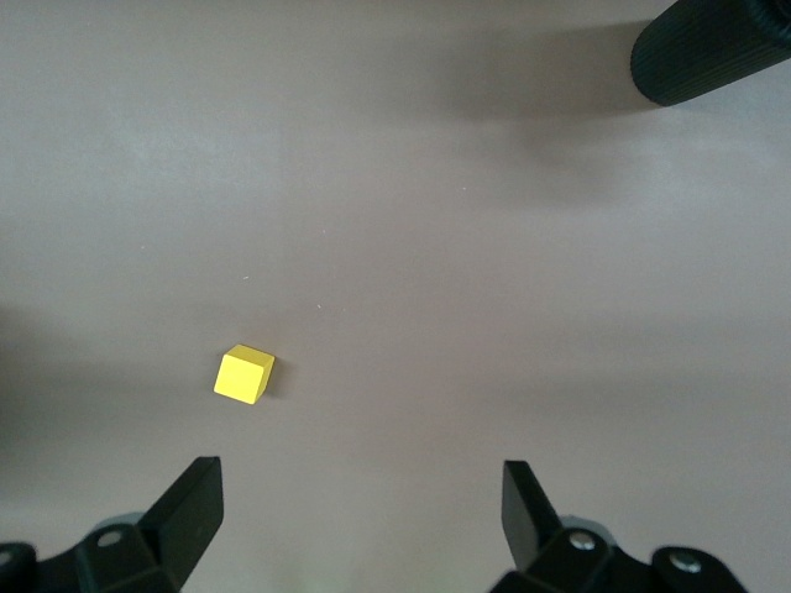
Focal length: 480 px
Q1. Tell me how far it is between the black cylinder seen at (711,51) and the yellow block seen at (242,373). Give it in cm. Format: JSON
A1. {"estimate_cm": 55.9}

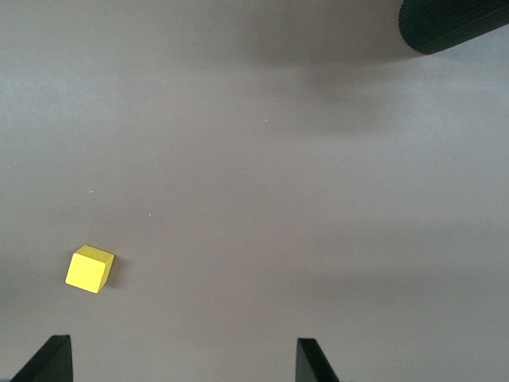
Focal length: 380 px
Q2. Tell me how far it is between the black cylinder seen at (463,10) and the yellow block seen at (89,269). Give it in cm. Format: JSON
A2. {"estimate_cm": 55.9}

